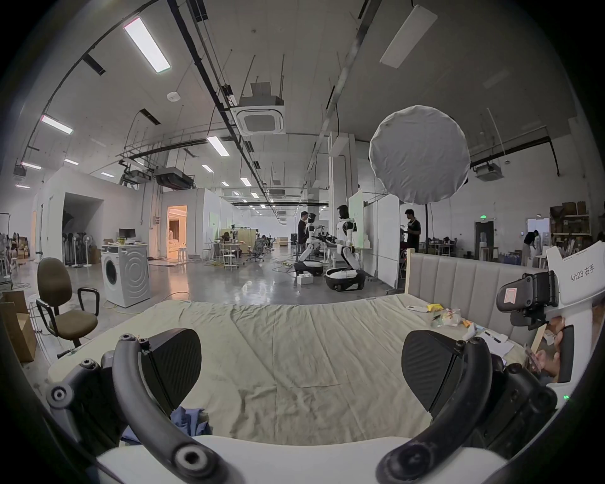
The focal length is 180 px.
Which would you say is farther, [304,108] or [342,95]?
[304,108]

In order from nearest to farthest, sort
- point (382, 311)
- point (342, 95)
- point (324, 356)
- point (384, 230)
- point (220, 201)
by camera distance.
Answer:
point (324, 356) < point (382, 311) < point (384, 230) < point (342, 95) < point (220, 201)

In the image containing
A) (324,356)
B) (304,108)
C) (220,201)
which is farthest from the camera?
(220,201)

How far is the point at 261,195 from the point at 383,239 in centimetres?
602.6

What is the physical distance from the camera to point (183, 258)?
5.72 metres

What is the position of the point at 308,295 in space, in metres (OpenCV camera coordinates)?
(0.088, 0.894, 2.967)

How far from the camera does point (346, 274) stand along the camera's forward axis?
312.1cm

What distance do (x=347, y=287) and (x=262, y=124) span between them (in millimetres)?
3586

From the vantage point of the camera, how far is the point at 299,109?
467.5 centimetres

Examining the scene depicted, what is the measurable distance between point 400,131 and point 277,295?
2.86m

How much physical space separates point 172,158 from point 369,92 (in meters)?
7.46

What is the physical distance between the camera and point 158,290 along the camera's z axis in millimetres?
2638

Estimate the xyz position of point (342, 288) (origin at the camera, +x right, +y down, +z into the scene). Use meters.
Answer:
(0.691, 0.800, 3.055)

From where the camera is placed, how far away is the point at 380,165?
130.3 centimetres

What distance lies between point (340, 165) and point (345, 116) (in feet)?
6.26

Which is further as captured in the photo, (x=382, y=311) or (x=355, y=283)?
(x=355, y=283)

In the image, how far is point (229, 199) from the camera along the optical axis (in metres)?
7.65

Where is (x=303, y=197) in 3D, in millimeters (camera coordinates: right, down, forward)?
(34, -2023, 7876)

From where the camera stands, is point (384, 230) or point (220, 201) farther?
point (220, 201)

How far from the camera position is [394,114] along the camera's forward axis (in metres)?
0.96

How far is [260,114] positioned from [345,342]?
144.27 inches

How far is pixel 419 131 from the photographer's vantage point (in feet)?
3.12

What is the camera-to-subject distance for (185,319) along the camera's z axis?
2.748ft
